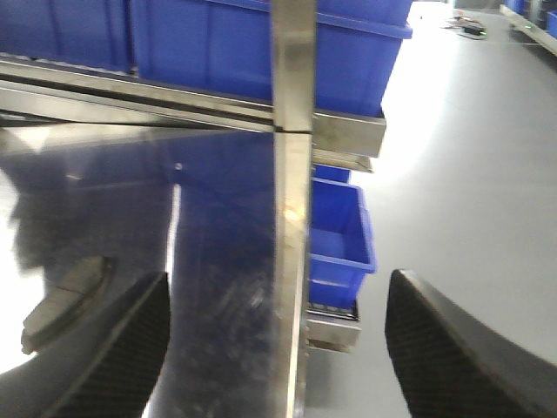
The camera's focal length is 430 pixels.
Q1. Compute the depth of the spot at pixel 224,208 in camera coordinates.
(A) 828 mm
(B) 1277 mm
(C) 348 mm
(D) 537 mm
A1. D

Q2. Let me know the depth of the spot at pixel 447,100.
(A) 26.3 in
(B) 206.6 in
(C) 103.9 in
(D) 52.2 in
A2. C

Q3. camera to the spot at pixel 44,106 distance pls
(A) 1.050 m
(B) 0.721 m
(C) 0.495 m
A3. B

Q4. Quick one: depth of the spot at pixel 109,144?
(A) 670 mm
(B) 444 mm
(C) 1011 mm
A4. A

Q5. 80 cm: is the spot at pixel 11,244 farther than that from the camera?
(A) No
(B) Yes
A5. A

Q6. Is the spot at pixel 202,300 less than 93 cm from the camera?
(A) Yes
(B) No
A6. A

